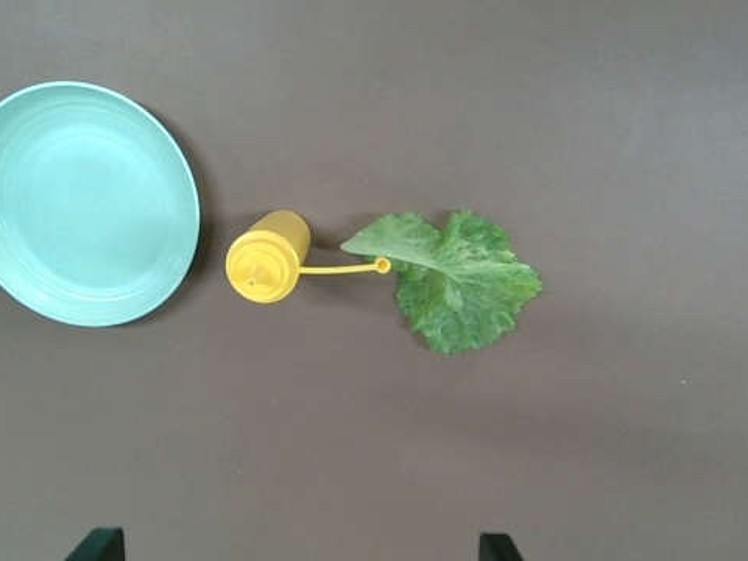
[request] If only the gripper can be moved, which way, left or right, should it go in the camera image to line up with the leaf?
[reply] right
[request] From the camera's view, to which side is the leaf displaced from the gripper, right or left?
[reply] right
